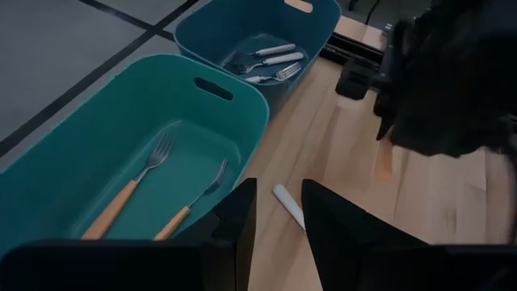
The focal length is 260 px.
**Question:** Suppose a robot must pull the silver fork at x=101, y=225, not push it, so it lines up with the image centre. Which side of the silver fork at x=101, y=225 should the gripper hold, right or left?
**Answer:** right

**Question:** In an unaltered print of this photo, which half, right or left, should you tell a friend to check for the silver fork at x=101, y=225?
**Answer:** left

